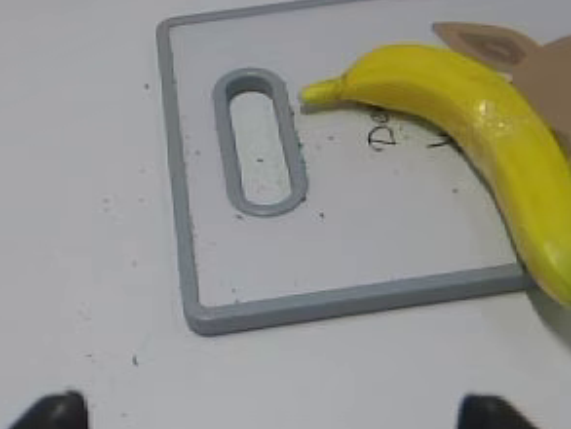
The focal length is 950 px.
Operator: The point at (367, 328) is how far from the camera?
Robot: 42.5 cm.
Operator: For the log: distance between the point at (139, 346) and the point at (308, 51)?
Robot: 21.2 cm.
Operator: So how far is the point at (6, 287) from the point at (367, 328)?
Robot: 17.1 cm.
Operator: Compare the depth of the point at (308, 51) and the point at (6, 287); which is closer to the camera?
Robot: The point at (6, 287).
Operator: Compute the depth of the point at (219, 188) in camera coordinates.
Robot: 48.2 cm.
Operator: The point at (139, 346) is how far from the camera?
Robot: 42.4 cm.
